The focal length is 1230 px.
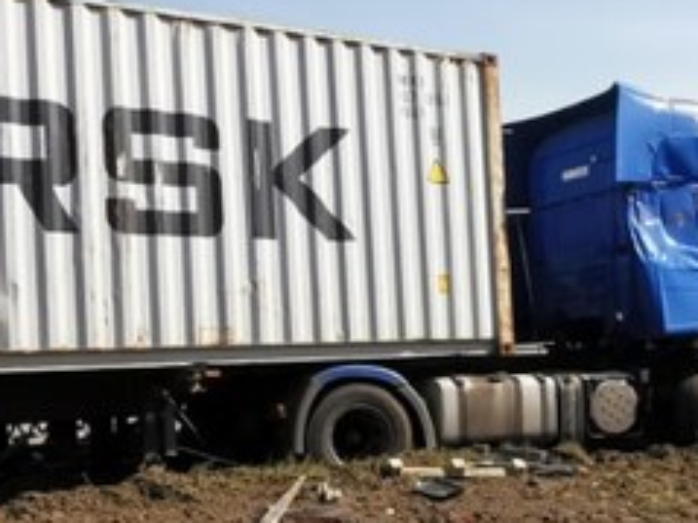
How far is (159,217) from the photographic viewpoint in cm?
884

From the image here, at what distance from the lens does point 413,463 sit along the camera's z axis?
9326 millimetres

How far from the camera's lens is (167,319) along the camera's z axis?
8806mm

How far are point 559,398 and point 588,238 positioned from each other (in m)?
1.66

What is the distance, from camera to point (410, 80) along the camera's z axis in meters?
10.1

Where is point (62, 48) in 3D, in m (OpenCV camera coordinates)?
(-1.93, -1.44, 8.63)

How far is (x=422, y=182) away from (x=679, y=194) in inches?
108

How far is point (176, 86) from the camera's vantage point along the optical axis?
901cm

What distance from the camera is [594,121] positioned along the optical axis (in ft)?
37.4

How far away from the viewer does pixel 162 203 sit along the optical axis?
8.85 m

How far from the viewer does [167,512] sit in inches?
309

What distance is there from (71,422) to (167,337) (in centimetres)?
101

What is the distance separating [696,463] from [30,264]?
5521 mm

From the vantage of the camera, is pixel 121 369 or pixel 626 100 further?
pixel 626 100

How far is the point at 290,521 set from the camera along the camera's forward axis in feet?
24.7

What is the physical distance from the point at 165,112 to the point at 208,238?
94 centimetres

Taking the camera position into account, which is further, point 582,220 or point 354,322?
point 582,220

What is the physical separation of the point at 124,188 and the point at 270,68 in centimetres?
151

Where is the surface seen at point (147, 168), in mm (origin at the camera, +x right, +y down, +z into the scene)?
(-1405, -648, 8829)

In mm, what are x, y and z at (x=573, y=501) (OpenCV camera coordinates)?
(1551, 1650, 8278)
